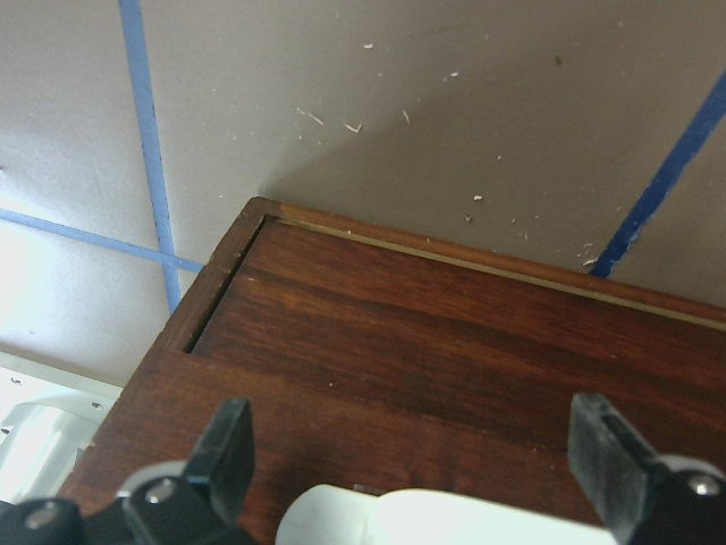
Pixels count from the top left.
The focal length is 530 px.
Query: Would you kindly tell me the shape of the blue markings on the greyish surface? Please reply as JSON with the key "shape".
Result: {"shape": "straight strips"}
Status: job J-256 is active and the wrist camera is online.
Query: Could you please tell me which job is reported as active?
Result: The active job is J-256.
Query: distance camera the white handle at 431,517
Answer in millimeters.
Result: 170
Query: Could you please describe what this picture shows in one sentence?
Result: A dark gripper's two fingers are near a white, rounded object in front of a reddish-brown wooden panel, with a greyish surface marked by blue lines and scattered with small debris beyond it.
